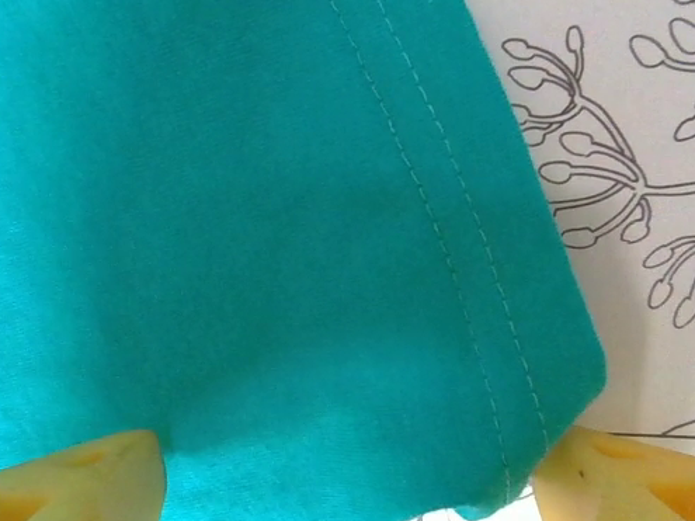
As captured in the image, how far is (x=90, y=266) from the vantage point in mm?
90

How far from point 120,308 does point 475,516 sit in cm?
7.2

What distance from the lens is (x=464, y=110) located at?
79mm

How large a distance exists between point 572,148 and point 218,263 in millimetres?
57

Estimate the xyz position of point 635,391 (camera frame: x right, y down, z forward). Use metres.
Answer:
(0.048, 0.022, 0.092)

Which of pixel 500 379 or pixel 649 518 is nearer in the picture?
pixel 649 518

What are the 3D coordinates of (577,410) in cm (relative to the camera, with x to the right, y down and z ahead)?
(3.8, 2.5, 9.1)

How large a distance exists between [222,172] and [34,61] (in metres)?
0.033

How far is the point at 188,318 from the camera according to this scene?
0.091 m

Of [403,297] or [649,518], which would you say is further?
[403,297]

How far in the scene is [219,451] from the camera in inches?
3.78

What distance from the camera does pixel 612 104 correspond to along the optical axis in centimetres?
7.9

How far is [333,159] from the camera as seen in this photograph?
83 mm

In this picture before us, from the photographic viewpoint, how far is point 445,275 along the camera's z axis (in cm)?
8.6

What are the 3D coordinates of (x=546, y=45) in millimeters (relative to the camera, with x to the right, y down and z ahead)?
(29, -31, 77)

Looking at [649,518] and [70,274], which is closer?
[649,518]

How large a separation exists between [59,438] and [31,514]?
0.029 meters

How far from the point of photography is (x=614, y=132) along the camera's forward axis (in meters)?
0.080

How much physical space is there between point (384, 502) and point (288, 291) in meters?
0.042

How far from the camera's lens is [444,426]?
0.092m
